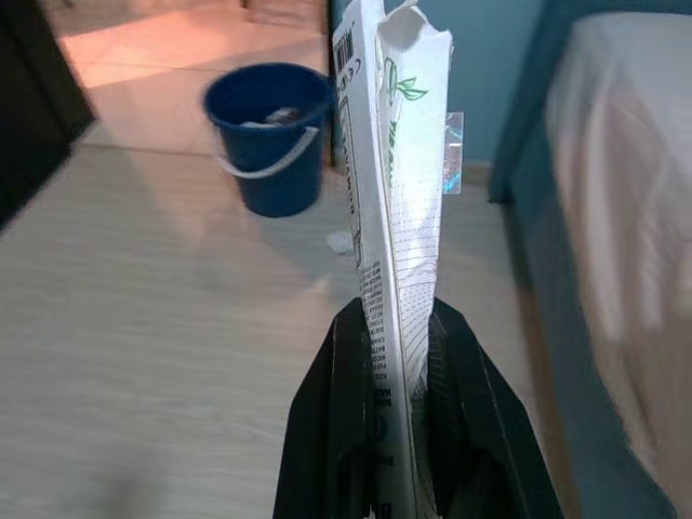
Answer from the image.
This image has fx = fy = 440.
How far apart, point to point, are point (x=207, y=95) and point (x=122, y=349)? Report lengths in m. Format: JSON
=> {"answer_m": 0.550}
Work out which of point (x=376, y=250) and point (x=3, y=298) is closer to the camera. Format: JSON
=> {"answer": "point (x=376, y=250)"}
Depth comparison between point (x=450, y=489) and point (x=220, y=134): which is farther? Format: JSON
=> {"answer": "point (x=220, y=134)"}
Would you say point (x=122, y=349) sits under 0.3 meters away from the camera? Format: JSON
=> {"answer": false}
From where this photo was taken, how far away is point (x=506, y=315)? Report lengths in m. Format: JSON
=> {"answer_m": 0.887}
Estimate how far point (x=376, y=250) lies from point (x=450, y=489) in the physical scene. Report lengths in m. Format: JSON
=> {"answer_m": 0.042}
